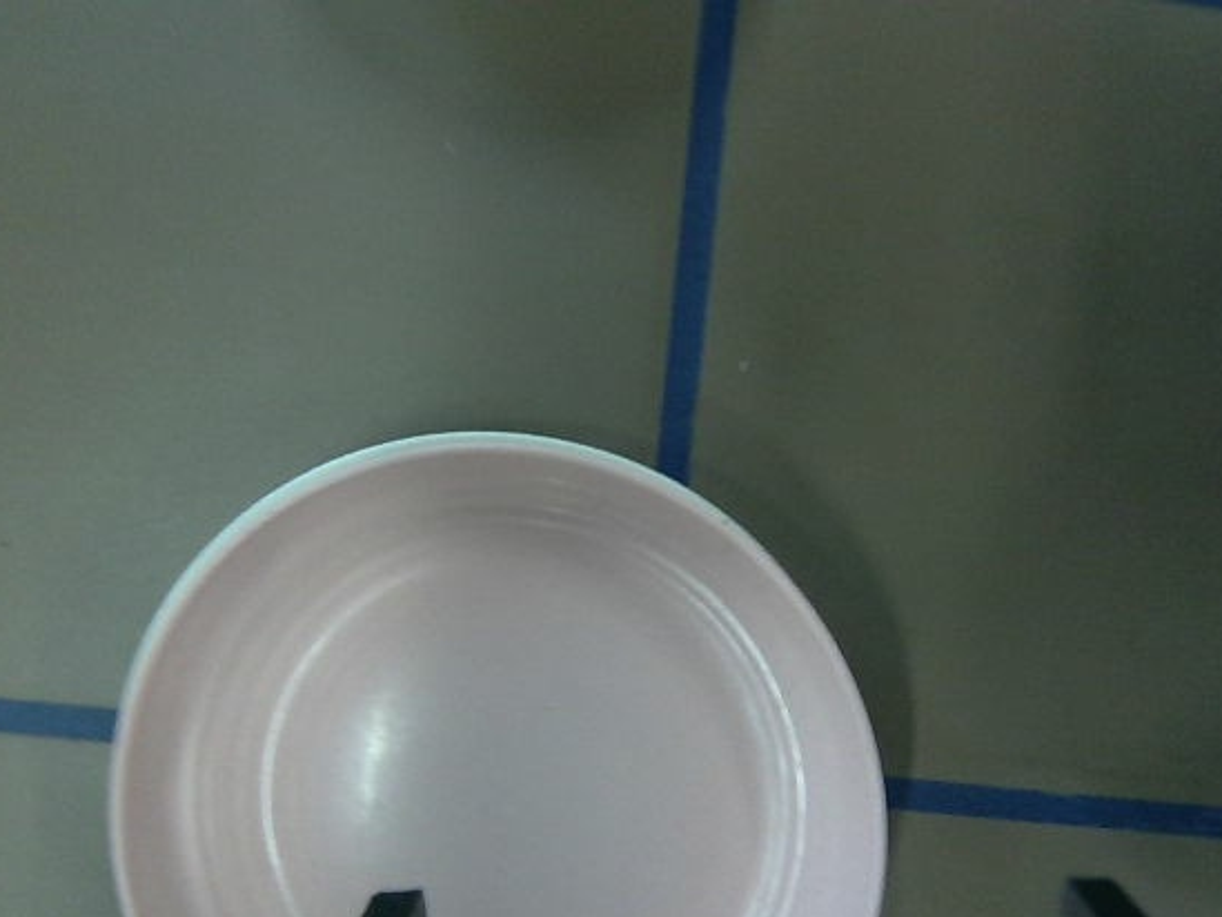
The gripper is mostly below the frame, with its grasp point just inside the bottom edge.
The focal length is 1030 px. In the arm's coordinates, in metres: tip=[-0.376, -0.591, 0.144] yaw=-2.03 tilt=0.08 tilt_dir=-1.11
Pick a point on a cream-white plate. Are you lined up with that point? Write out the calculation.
Cream-white plate: at (495, 673)
Spot straight below the gripper: (678, 715)
Gap right in the image ~ -0.052 m
Gap up in the image ~ 0.013 m
Image right, in the arm's axes = (cos(yaw), sin(yaw)) = (cos(-2.03), sin(-2.03)) = (-0.443, -0.896)
Image up, in the arm's axes = (-sin(yaw), cos(yaw)) = (0.896, -0.443)
Move = gap right * image right + gap up * image up = -0.052 * (-0.443, -0.896) + 0.013 * (0.896, -0.443) = (0.035, 0.041) m
Goal = tip + move = (-0.376, -0.591) + (0.035, 0.041) = (-0.341, -0.550) m
Length of the move = sqrt(0.035**2 + 0.041**2) = 0.054 m
Lined up (within 0.02 m)? 0.054 >= 0.02, so no
